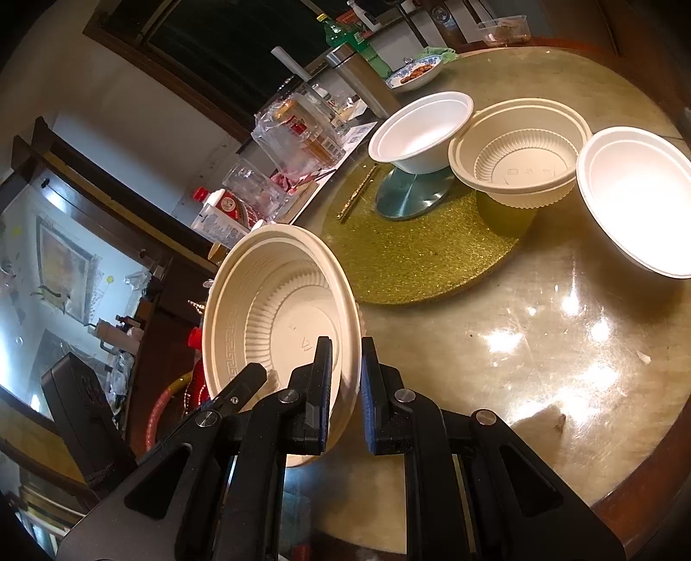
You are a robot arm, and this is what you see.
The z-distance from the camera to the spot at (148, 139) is 47.8in.
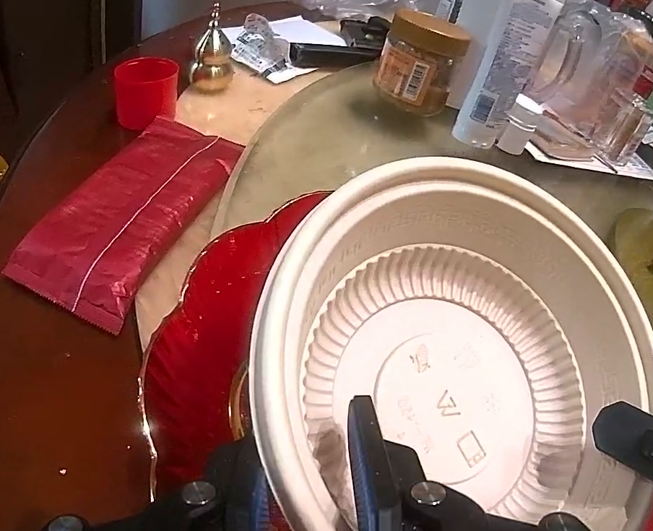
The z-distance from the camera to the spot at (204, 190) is 10.6in.
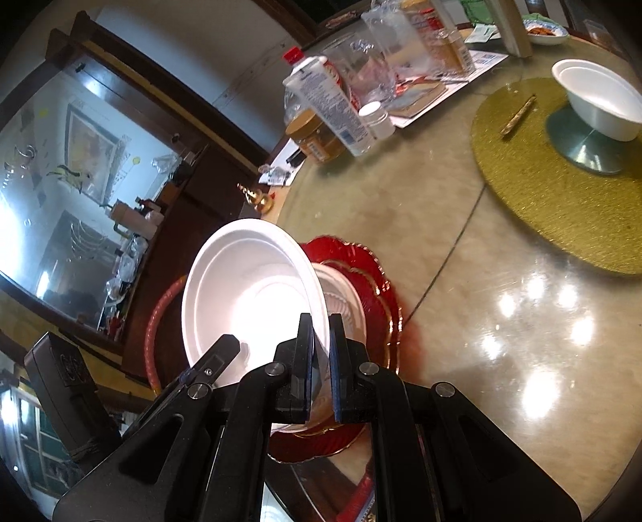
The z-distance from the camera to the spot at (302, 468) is 7.5in.
